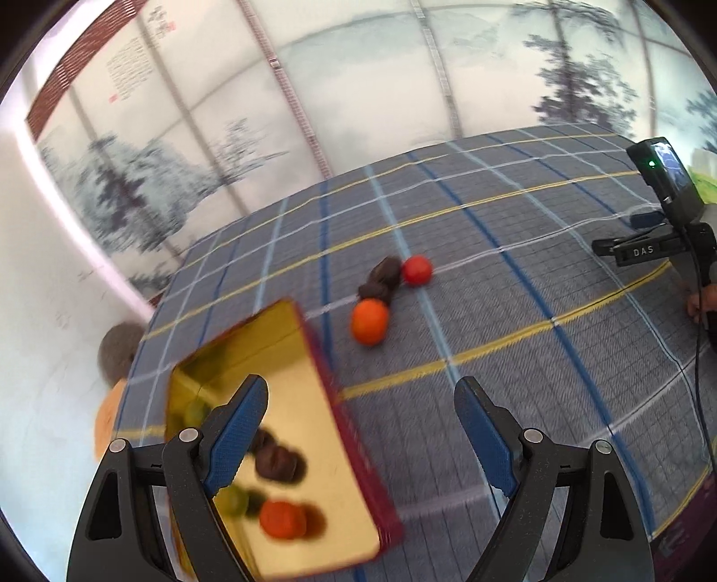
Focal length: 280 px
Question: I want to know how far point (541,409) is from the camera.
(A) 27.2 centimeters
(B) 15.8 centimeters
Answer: B

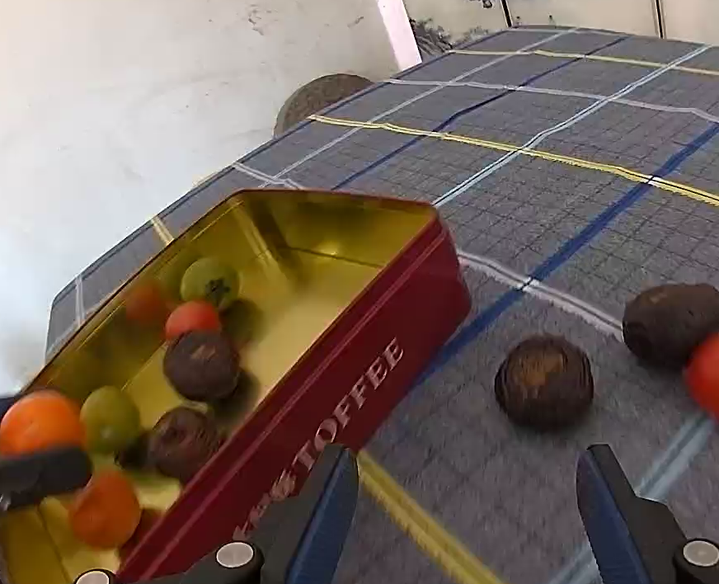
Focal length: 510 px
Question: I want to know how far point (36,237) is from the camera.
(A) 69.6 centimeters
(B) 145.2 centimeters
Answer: B

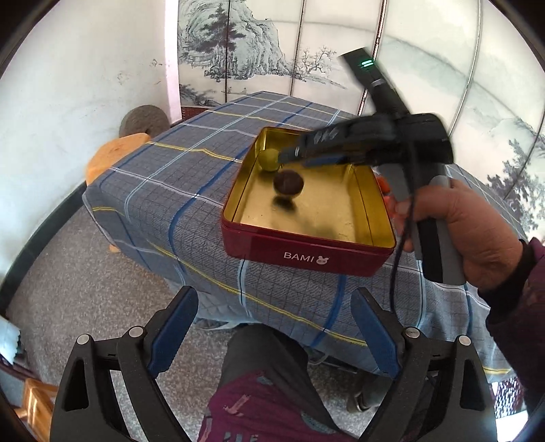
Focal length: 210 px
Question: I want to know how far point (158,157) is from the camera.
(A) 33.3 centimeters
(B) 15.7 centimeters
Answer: A

